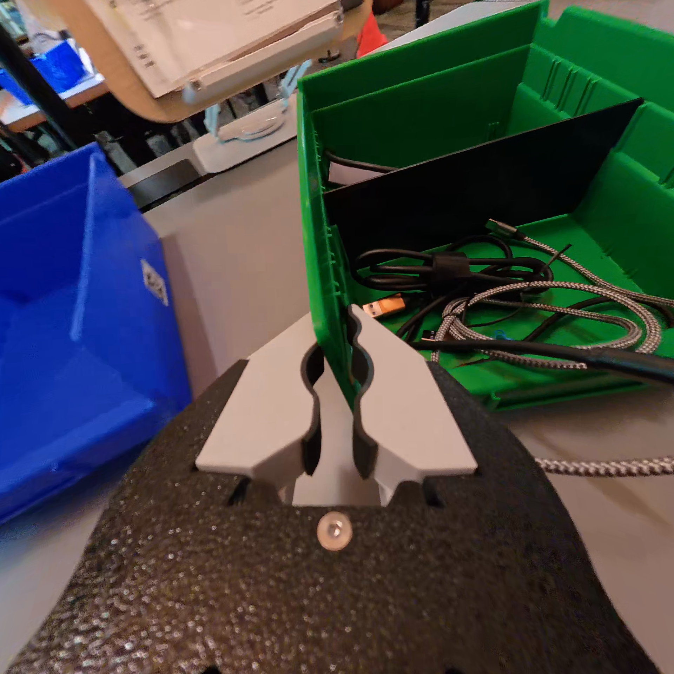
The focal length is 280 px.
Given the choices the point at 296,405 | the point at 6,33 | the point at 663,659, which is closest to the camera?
the point at 296,405

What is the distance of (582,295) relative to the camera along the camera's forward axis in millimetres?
192

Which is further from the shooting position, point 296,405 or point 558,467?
point 558,467

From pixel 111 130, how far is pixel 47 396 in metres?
1.67

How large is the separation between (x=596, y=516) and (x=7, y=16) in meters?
4.92

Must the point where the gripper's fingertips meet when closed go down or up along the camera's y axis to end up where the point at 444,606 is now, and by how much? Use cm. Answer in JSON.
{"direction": "down", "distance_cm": 5.4}

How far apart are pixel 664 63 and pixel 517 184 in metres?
0.08

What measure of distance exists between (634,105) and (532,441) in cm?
20.2

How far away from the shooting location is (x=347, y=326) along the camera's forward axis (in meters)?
0.12

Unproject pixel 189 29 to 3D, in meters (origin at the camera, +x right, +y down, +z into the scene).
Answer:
(-0.155, -0.322, 0.296)

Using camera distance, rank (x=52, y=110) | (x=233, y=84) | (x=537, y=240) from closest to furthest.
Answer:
(x=537, y=240) → (x=233, y=84) → (x=52, y=110)

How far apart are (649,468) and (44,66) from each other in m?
1.94

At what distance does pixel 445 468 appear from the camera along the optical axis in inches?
2.54

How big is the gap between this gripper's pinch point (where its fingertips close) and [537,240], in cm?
18.1

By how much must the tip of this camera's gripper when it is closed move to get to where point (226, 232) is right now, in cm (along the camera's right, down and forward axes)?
(-12.9, -10.8, 17.9)

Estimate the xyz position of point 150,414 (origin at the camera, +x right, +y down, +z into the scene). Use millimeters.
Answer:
(-106, 44, 162)

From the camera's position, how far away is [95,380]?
24.7cm

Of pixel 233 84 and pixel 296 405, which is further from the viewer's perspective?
pixel 233 84

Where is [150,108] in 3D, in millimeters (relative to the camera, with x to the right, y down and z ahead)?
(-203, -249, 308)

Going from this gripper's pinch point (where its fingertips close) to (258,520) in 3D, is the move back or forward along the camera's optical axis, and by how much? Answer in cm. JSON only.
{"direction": "back", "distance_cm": 10.1}

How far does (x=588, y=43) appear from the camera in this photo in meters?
0.19

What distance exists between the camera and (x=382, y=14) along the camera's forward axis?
11.285 ft

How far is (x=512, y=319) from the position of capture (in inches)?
7.58

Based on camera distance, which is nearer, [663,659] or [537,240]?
[663,659]

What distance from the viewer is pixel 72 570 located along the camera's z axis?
170mm

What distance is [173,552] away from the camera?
4.7 cm

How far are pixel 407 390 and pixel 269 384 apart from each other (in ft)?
0.14
